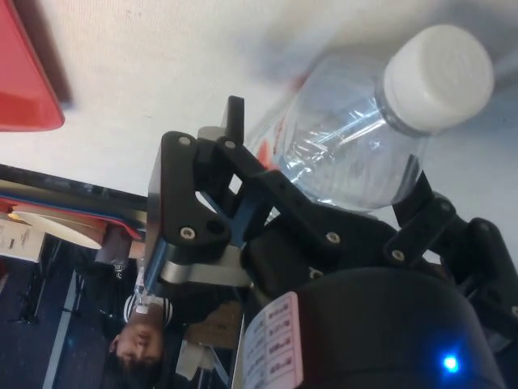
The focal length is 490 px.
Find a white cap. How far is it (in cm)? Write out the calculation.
Position in the image: (439, 77)
Edges: (404, 45), (473, 114)
Span in pixels = sqrt((473 - 404)^2 + (114 - 45)^2) = 98 px
Physical span: about 3.2 cm
Depth = focal length * physical span / span in pixels = 490 * 3.2 / 98 = 16.0 cm
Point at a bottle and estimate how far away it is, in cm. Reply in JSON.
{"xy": [348, 139], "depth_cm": 18.8}
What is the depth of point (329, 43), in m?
0.216
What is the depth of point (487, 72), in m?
0.160
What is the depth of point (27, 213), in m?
1.183
